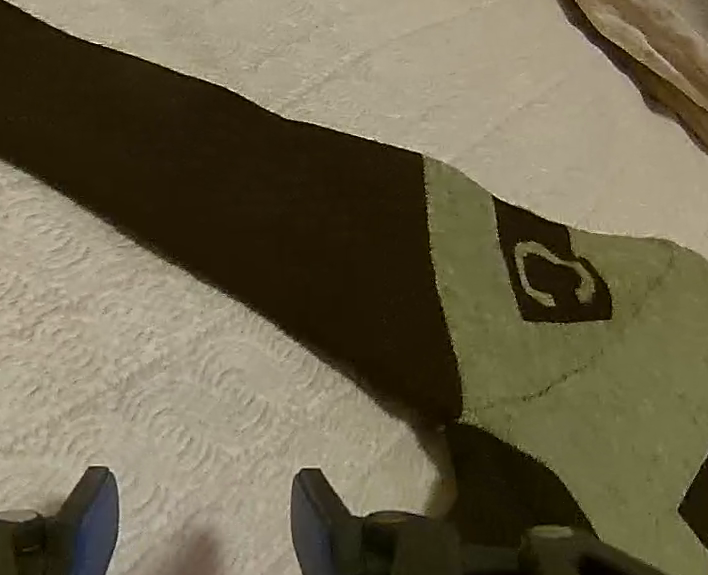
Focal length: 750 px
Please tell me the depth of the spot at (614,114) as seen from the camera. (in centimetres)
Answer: ~46 cm
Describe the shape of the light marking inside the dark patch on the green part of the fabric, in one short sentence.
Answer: It is a curved, open loop, a bit like a letter C.
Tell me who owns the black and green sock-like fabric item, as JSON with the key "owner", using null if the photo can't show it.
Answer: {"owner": null}
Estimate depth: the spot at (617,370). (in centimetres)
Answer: ~30 cm
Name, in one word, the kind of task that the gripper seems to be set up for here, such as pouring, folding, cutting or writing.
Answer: Folding
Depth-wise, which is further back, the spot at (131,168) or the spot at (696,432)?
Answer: the spot at (696,432)
